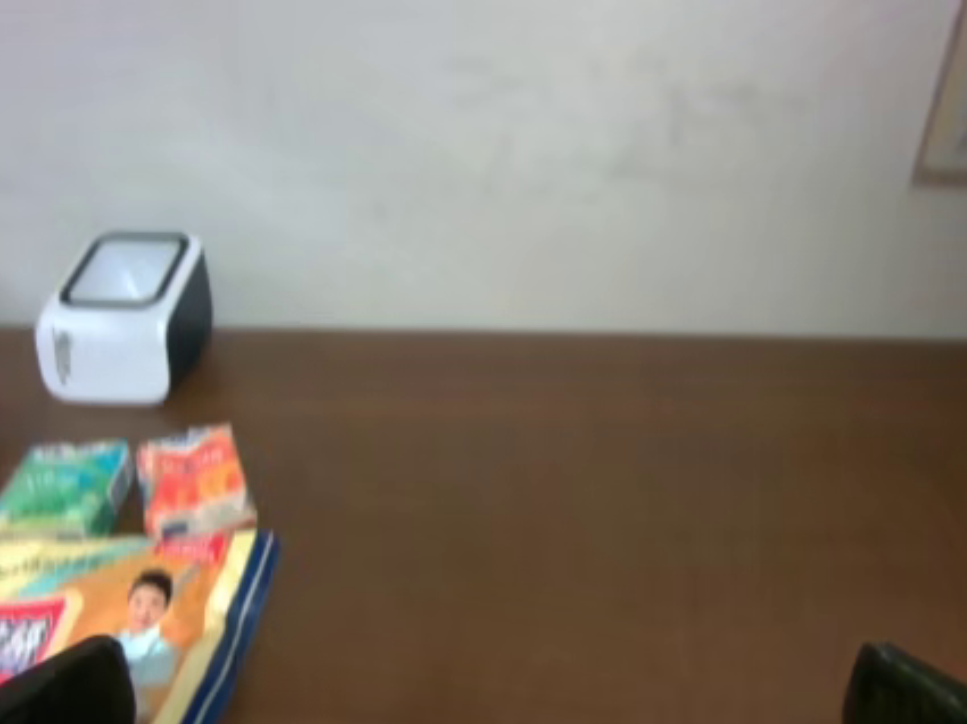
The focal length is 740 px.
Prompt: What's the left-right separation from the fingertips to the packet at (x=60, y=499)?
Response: left 214 millimeters

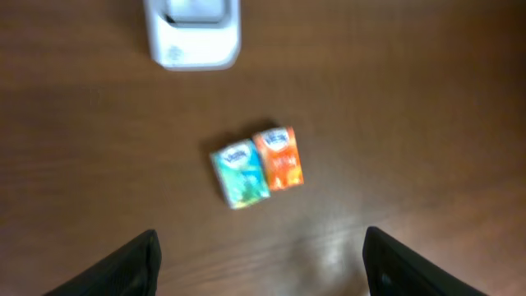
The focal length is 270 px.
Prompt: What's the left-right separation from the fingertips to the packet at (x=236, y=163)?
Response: left 33 millimeters

